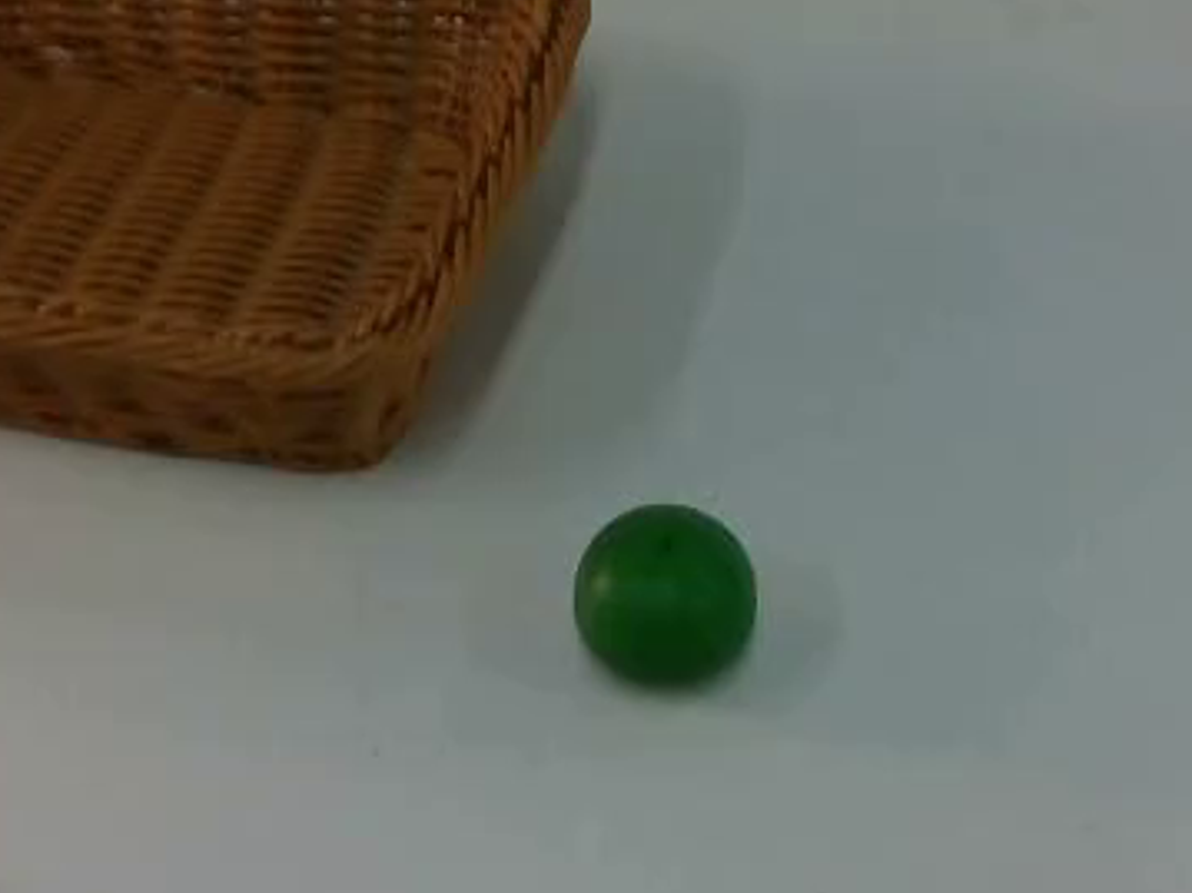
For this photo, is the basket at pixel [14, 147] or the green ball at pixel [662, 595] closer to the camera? green ball
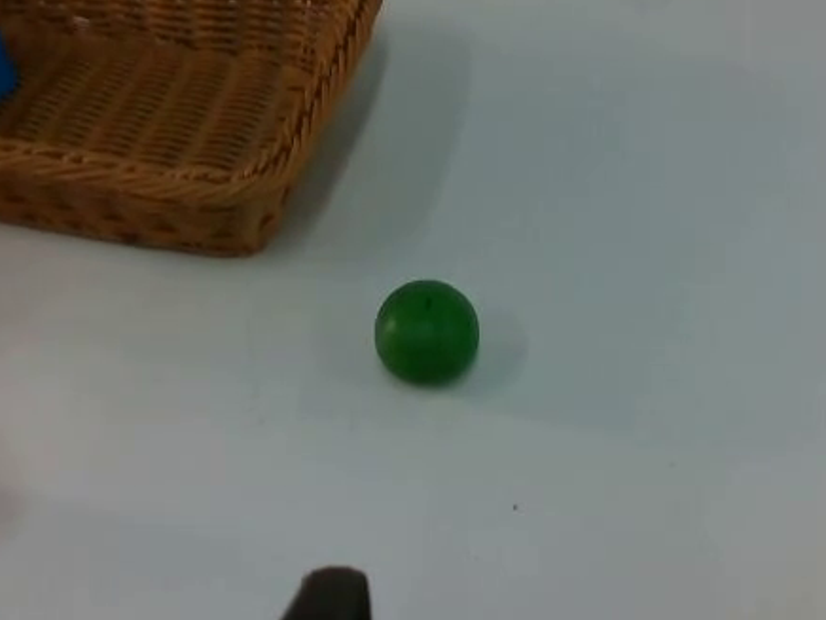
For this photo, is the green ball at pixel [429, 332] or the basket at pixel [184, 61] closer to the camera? green ball
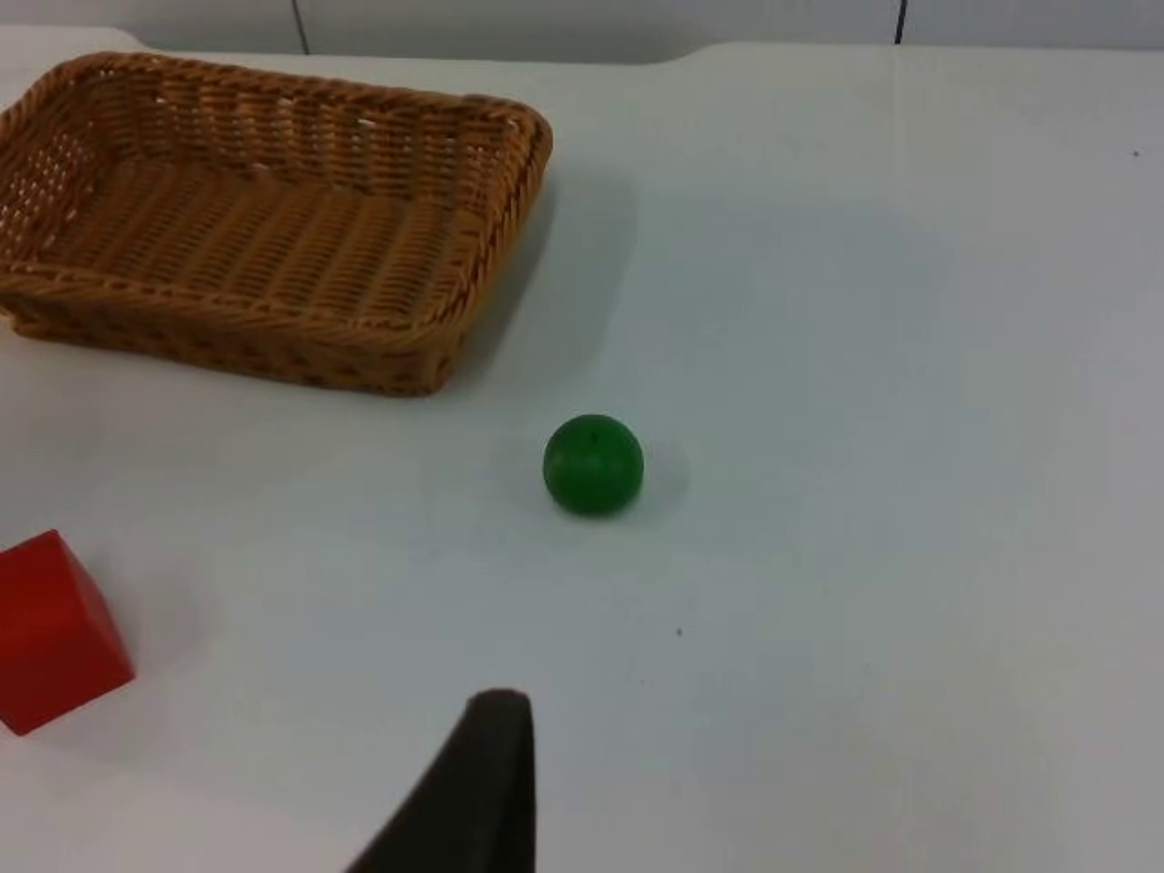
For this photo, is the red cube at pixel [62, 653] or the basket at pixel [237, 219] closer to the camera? red cube
